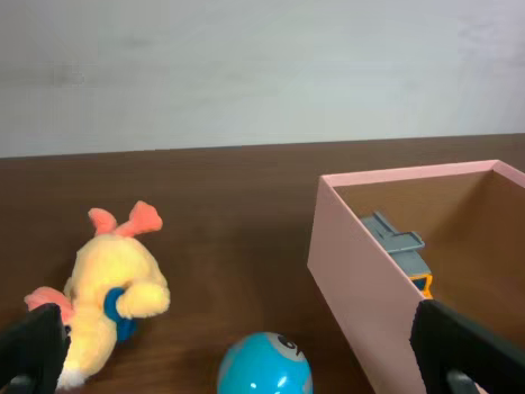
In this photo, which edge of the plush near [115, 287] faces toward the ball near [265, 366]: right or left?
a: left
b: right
b

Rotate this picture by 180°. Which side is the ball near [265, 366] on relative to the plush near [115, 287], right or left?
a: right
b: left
b

